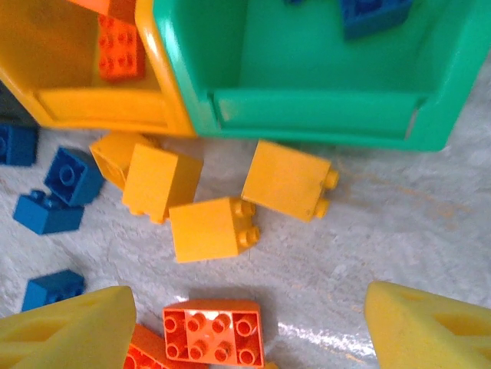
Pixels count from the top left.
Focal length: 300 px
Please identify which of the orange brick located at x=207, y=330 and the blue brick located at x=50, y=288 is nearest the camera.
orange brick
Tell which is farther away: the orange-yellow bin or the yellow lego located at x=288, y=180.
orange-yellow bin
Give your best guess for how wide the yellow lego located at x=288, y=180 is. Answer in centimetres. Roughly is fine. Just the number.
4
